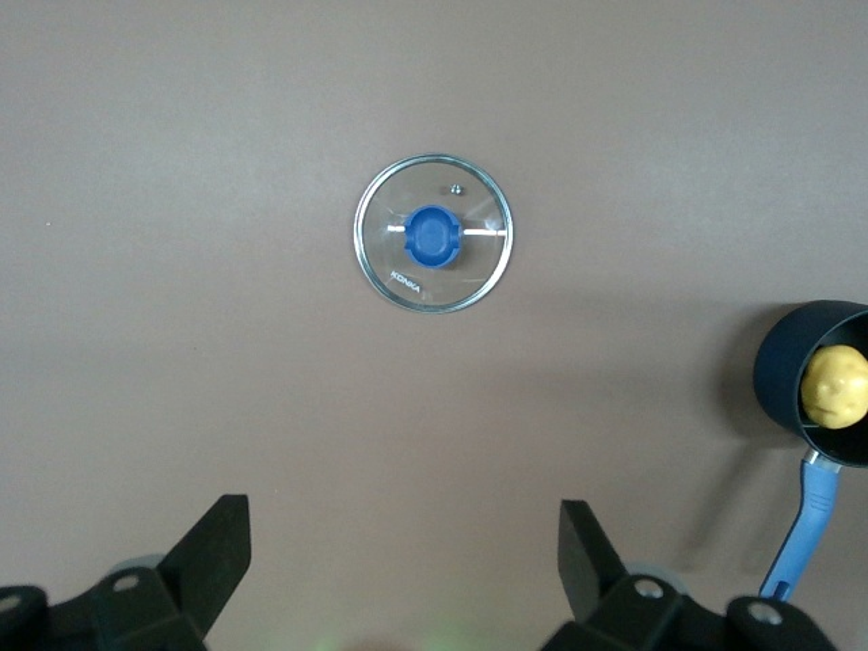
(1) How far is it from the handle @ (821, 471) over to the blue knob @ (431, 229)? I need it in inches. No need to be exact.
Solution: 19
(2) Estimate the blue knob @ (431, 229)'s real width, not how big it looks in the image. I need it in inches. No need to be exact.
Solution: 2
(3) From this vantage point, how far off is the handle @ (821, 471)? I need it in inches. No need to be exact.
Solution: 22
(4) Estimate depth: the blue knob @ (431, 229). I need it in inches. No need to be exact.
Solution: 20
